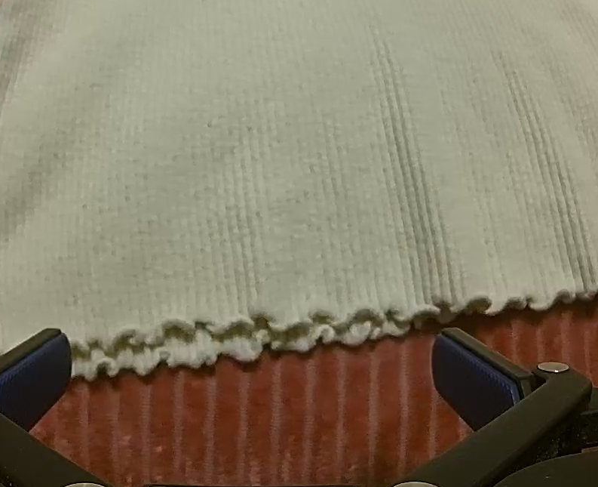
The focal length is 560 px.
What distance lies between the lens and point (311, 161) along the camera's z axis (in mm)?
222

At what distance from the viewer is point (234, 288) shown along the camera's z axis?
0.679 feet

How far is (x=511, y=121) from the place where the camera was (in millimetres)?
239

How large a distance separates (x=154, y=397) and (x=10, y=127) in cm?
12.7

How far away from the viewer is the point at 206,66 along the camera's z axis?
0.231m

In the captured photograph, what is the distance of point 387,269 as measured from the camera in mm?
215

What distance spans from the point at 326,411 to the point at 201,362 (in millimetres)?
49

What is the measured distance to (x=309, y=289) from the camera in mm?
209

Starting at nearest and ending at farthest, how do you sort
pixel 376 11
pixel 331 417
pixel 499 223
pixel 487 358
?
1. pixel 487 358
2. pixel 331 417
3. pixel 499 223
4. pixel 376 11

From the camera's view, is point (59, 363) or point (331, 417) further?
point (331, 417)

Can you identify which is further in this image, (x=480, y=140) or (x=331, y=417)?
(x=480, y=140)

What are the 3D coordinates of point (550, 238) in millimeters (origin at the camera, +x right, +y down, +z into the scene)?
(108, -1, 225)

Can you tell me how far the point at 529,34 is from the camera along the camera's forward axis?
0.839 ft

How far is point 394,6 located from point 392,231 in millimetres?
117

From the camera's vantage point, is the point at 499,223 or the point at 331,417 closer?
the point at 331,417

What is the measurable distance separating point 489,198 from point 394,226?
0.046 meters

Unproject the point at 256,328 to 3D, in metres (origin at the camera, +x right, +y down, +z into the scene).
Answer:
(-0.015, 0.031, 0.205)

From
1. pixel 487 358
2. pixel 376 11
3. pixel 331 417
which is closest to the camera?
pixel 487 358

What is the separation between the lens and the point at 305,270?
21.1 centimetres

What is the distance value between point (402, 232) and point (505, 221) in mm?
47

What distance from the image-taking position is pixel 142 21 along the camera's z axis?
0.238 metres

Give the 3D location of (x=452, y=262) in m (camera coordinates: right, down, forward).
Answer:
(0.060, 0.008, 0.216)

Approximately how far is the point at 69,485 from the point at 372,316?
157 mm
